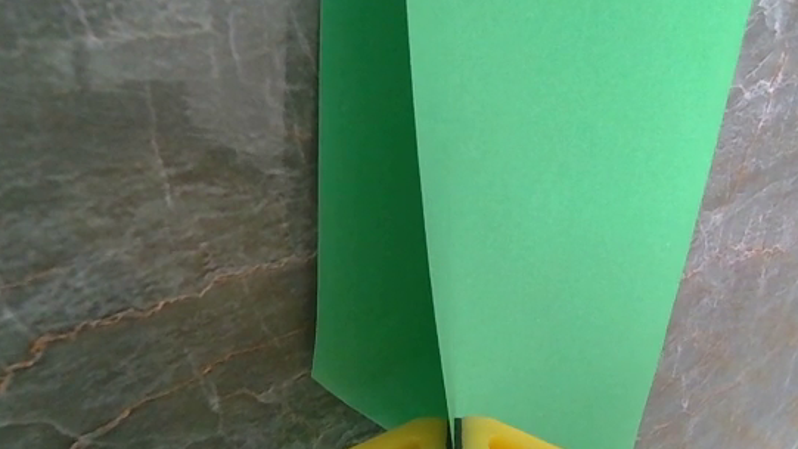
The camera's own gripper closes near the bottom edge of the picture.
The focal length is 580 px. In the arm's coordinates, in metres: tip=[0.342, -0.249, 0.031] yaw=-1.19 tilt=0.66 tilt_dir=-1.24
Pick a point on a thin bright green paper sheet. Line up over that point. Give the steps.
Thin bright green paper sheet: at (573, 12)
Going straight down, the gripper lands at: (397, 391)
Error right in the image ≈ 0.039 m
Error up in the image ≈ 0.061 m
Image right, in the arm's axes = (cos(yaw), sin(yaw)) = (cos(-1.19), sin(-1.19)) = (0.372, -0.928)
Image up, in the arm's axes = (-sin(yaw), cos(yaw)) = (0.928, 0.372)
Move = error right × image right + error up × image up = 0.039 × (0.372, -0.928) + 0.061 × (0.928, 0.372) = (0.071, -0.014) m
New position = tip + move = (0.342, -0.249) + (0.071, -0.014) = (0.413, -0.263) m
Distance to move = √(0.071² + (-0.014)²) = 0.072 m
Already lined up (within 0.02 m)? 0.072 ≥ 0.02, so no
